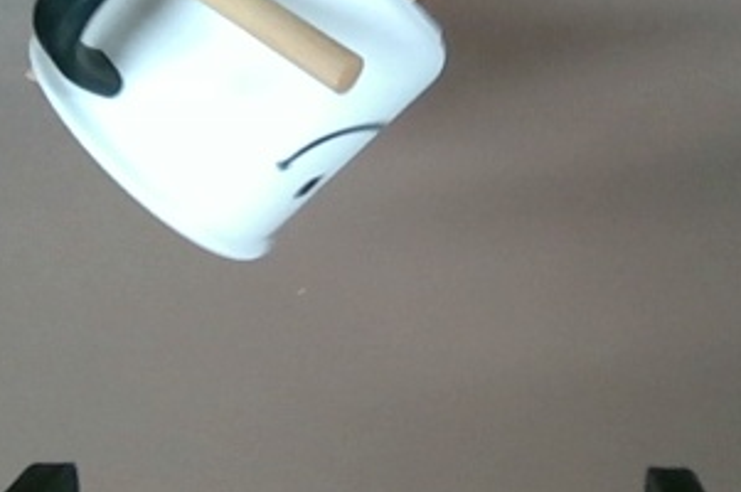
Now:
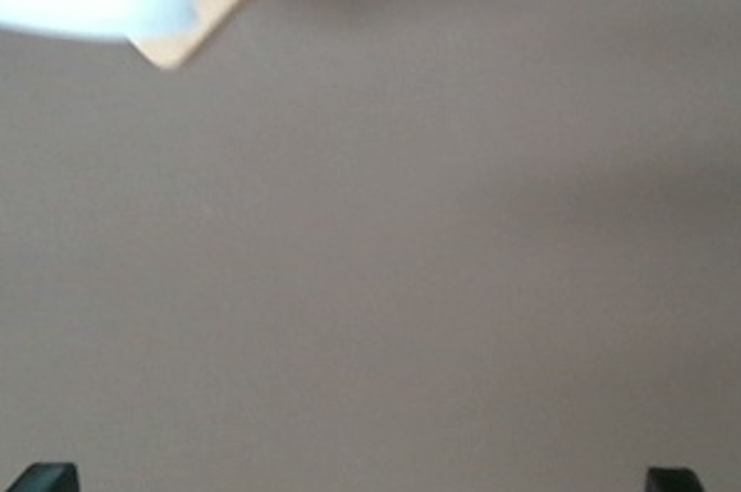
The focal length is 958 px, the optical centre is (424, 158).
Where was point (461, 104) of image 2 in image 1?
[576, 181]
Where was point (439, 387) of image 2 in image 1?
[547, 472]
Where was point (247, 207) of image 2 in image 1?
[348, 290]
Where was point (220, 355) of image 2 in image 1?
[315, 445]
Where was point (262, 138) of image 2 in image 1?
[365, 218]
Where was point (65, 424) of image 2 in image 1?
out of view
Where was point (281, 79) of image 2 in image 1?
[387, 156]
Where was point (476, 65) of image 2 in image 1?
[592, 140]
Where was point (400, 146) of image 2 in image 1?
[511, 224]
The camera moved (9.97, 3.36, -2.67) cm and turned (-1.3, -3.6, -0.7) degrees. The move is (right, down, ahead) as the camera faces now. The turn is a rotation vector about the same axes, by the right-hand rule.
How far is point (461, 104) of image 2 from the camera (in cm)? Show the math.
Same point in image 1: (576, 181)
Lens distortion: small
Corrected for the turn = (576, 181) rotated by (1.3, 3.6, 0.7) degrees = (638, 162)
Disparity in x = 638 − 461 = 177 px
Pixels from centre = 638 − 424 = 214 px
Depth = (focal length × move right − pixels from centre × move ahead) / disparity = (958 × 9.97 − 214 × (-2.67)) / 177 = (9551.26 − (-571.38)) / 177 = 10122.64 / 177 = 57.2 cm
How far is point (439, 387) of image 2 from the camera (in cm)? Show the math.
Same point in image 1: (547, 472)
Lens distortion: small
Corrected for the turn = (547, 472) rotated by (1.3, 3.6, 0.7) degrees = (604, 453)
Disparity in x = 604 − 439 = 165 px
Pixels from centre = 604 − 424 = 180 px
Depth = (focal length × move right − pixels from centre × move ahead) / disparity = (958 × 9.97 − 180 × (-2.67)) / 165 = (9551.26 − (-480.6)) / 165 = 10031.86 / 165 = 60.8 cm
